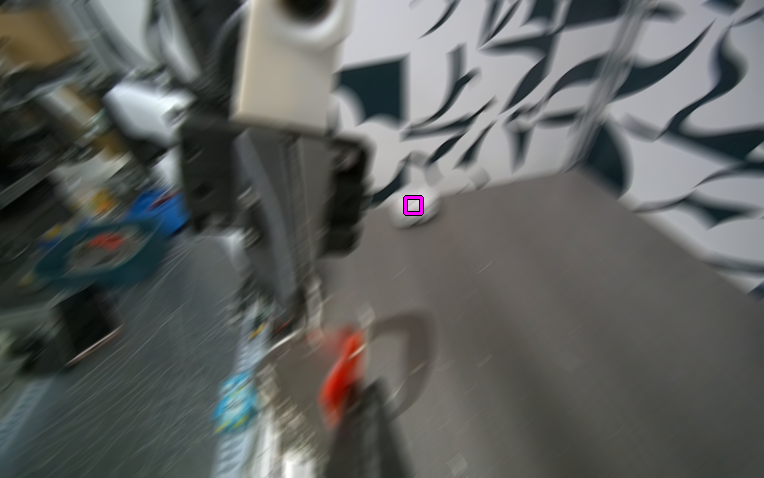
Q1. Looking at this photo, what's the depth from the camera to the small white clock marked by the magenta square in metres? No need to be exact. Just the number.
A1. 0.61

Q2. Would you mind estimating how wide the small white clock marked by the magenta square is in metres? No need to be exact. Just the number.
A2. 0.10

